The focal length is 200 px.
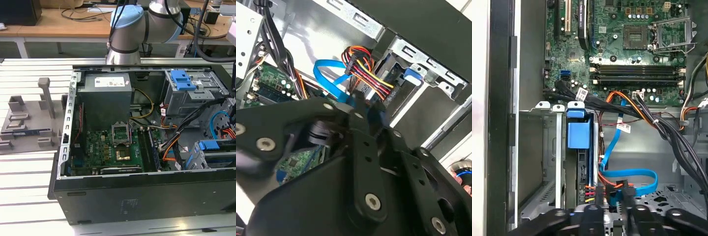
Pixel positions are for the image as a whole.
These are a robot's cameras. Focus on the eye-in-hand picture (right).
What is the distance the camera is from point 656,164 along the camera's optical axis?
349 millimetres

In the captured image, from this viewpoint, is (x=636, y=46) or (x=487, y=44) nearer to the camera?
(x=636, y=46)

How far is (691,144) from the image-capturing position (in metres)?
0.27

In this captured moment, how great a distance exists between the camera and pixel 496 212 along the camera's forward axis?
0.616 feet

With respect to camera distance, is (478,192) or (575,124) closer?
(575,124)

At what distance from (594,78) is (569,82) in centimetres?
4.8

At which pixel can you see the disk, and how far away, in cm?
(584, 168), 20.5 cm

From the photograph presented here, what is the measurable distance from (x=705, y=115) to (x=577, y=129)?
0.595ft

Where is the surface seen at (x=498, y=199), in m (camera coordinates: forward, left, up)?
(0.188, 0.087, -0.078)

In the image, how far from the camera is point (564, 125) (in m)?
0.21

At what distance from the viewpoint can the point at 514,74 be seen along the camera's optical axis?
0.646 feet

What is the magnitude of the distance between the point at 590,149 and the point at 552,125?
0.551ft

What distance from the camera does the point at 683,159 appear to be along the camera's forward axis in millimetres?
227

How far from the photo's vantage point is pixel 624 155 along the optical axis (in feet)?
1.16

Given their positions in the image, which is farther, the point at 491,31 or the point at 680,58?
the point at 680,58

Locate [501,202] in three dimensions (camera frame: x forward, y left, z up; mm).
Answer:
(188, 84, -81)

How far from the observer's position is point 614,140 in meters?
0.29

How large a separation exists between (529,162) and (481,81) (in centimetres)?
20.2
